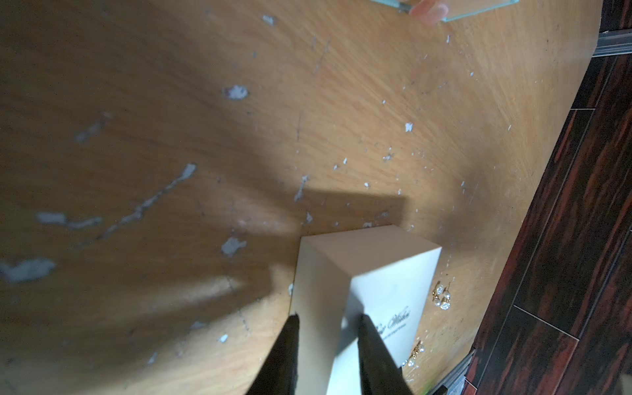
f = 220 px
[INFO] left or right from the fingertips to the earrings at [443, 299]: right
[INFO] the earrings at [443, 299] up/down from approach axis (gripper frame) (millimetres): down by 152
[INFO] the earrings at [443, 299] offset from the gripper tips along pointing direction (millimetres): 139
